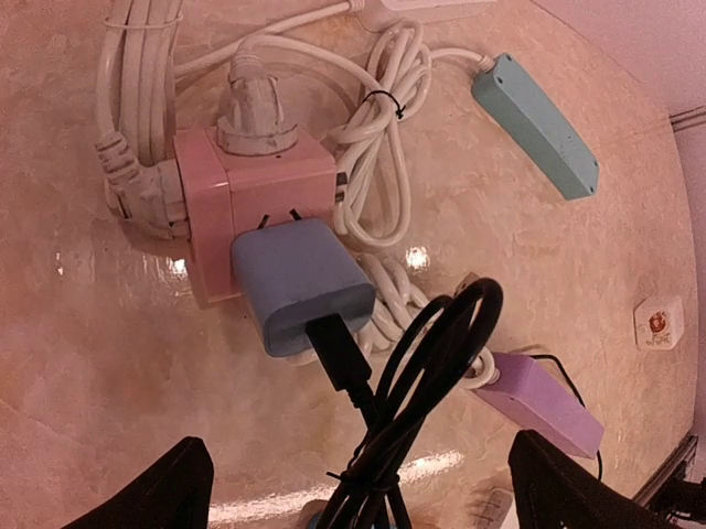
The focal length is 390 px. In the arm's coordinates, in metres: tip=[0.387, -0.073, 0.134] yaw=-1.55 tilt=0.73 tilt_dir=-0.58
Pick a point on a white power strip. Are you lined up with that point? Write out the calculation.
White power strip: pixel (378, 13)
Where the gripper would land, going straight down: (359, 458)
Error right in the image ≈ 0.073 m
Error up in the image ≈ 0.252 m
Image right, in the arm's axes = (cos(yaw), sin(yaw)) = (cos(-1.55), sin(-1.55)) = (0.021, -1.000)
Image up, in the arm's axes = (-sin(yaw), cos(yaw)) = (1.000, 0.021)
Move = error right · image right + error up · image up = 0.073 · (0.021, -1.000) + 0.252 · (1.000, 0.021) = (0.254, -0.068) m
Target = tip + move = (0.387, -0.073) + (0.254, -0.068) = (0.641, -0.141) m
Distance to move = √(0.254² + (-0.068)²) = 0.263 m
Lined up (within 0.02 m)? 0.263 ≥ 0.02, so no
